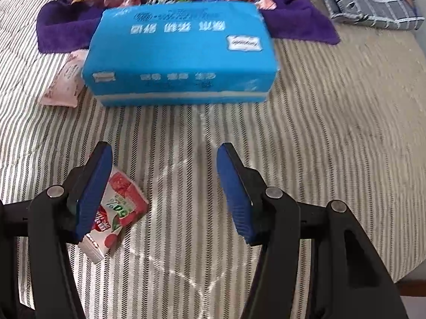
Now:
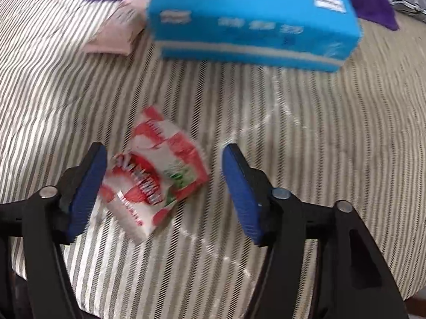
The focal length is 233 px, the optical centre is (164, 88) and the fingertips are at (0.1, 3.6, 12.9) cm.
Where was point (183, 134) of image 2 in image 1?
[121, 173]
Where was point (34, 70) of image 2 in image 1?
[2, 121]
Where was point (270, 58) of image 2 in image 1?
[195, 99]
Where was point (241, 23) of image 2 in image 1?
[159, 77]
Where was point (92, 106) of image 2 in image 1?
[51, 153]
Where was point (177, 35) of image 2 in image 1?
[111, 90]
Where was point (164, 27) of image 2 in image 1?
[99, 85]
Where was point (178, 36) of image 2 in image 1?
[111, 91]
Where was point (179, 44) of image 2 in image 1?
[115, 96]
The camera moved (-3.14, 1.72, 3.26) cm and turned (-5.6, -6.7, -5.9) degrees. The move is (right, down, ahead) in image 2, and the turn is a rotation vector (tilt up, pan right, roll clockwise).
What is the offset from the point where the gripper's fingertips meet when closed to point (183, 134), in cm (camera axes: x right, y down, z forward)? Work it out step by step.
In image 1: (121, 173)
Lens distortion: too large to triangulate
Depth by eye ≈ 14.9 cm
Right of the camera = (x - centre x) * depth / focal length = (183 - 164) * 14.9 / 233 = 1.2 cm
Down from the camera = (y - centre y) * depth / focal length = (134 - 88) * 14.9 / 233 = 2.9 cm
From the fingertips = (right, down, depth) - fingertips = (1.2, 2.9, 14.9) - (0.1, 3.6, 12.9) = (1.1, -0.7, 2.0) cm
Would the fingertips close on that exact spot? no
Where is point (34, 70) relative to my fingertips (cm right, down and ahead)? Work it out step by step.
In image 1: (2, 121)
Lens distortion: too large to triangulate
Depth by eye ≈ 22.0 cm
Right of the camera ≈ -13.8 cm
Down from the camera ≈ -1.9 cm
From the fingertips = (right, down, depth) - fingertips = (-13.8, -1.9, 22.0) - (0.1, 3.6, 12.9) = (-13.9, -5.5, 9.1) cm
Would the fingertips close on that exact spot? no
